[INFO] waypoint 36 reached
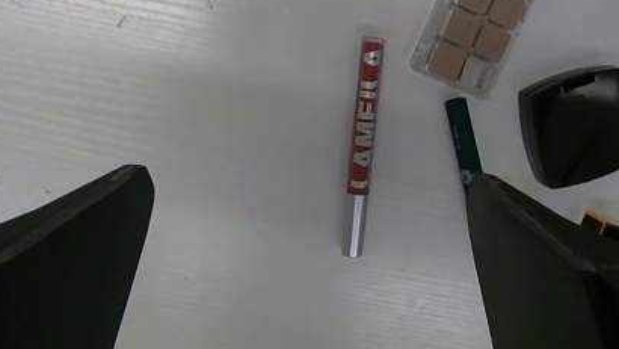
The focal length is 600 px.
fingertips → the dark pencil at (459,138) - 225mm.
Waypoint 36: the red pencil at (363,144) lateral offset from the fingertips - Right by 25mm.
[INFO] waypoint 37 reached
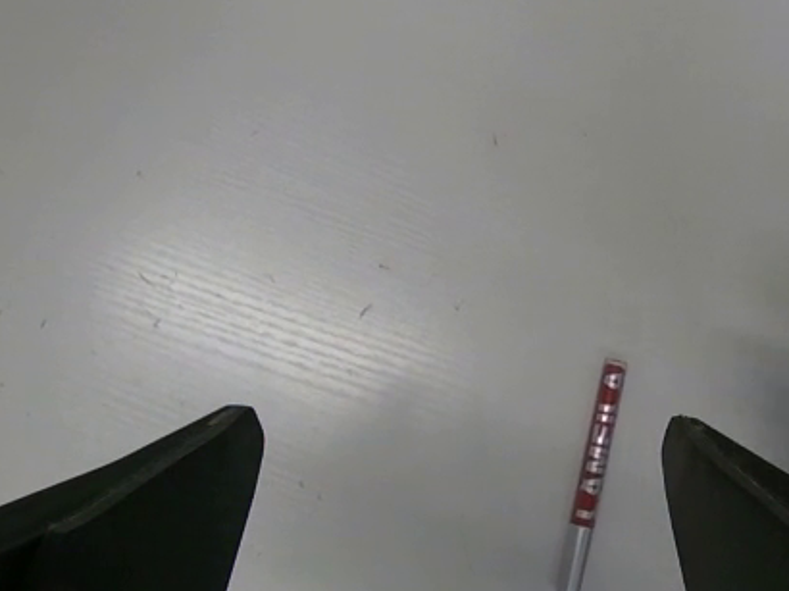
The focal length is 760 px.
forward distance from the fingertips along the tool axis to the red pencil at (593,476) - 125mm.
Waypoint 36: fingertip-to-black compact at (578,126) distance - 262mm.
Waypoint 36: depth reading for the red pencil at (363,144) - 346mm.
